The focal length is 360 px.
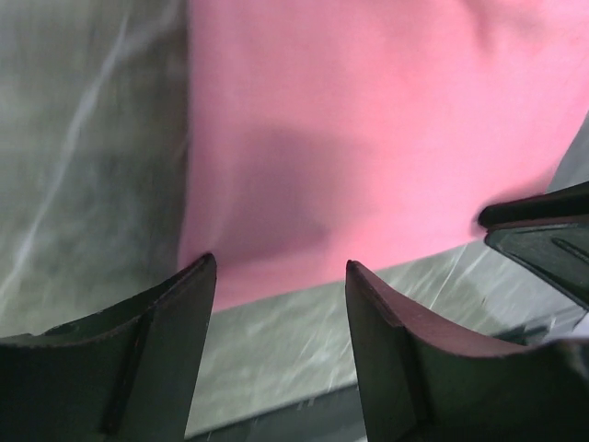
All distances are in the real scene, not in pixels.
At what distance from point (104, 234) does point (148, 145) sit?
0.119ft

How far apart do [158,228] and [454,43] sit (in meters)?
0.139

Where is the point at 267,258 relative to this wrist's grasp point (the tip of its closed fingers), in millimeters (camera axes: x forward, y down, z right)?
(13, -2, -6)

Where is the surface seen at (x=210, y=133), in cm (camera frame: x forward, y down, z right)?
(12.0, -3.0, -2.8)

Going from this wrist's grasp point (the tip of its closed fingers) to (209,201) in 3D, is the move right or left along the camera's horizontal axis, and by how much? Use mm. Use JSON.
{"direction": "left", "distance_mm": 25}

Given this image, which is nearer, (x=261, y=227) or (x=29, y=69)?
(x=29, y=69)

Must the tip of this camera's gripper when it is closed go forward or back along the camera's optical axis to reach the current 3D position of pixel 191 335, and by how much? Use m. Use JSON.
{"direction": "back", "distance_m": 0.031}

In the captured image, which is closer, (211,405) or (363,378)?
(363,378)

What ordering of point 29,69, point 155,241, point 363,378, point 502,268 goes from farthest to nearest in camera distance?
1. point 502,268
2. point 155,241
3. point 363,378
4. point 29,69

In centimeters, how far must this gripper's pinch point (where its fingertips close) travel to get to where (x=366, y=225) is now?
5.8

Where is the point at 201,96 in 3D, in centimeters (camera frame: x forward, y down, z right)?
(11.3, -4.0, -2.9)

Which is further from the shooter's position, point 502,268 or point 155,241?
point 502,268

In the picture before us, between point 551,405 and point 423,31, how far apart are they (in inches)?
5.33

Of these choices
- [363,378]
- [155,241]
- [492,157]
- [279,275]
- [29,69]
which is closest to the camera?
[29,69]

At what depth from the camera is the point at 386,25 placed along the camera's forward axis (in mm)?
125

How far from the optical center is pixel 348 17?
0.117 metres

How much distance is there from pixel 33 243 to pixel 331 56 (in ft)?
0.380

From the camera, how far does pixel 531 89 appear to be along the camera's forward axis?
187mm

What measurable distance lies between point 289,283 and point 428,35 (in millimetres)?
124

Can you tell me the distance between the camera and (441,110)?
0.544 ft

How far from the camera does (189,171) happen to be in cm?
12.7

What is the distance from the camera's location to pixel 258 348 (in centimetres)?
20.9

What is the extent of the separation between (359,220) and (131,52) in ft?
0.396

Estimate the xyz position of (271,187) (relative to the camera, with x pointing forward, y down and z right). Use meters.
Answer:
(0.142, -0.014, -0.009)

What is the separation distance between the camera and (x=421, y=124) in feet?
0.537

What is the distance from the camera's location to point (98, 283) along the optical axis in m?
0.134

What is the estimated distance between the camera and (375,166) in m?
0.163
